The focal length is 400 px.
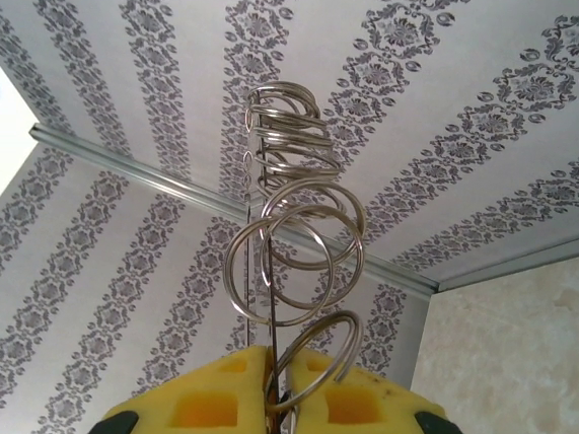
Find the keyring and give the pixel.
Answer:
[296, 223]

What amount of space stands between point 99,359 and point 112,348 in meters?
0.029

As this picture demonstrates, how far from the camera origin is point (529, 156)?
0.453m

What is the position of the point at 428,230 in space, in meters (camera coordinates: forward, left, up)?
(0.700, -0.241, -0.024)

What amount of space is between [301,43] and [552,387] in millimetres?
491

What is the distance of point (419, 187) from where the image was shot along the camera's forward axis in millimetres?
589

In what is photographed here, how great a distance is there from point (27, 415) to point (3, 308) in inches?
8.09

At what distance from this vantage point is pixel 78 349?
75.8 cm

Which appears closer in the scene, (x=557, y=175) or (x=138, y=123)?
(x=557, y=175)

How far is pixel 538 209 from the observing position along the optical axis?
1.756 feet

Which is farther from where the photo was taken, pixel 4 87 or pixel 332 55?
pixel 4 87

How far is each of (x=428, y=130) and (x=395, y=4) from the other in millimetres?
168

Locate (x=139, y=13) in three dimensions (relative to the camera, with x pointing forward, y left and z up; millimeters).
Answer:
(460, 177, 240)

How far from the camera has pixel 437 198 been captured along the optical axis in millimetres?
597

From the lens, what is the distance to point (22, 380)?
2.372 feet

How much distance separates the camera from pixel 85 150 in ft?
2.835

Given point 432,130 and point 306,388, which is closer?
point 306,388

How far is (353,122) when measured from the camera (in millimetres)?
507
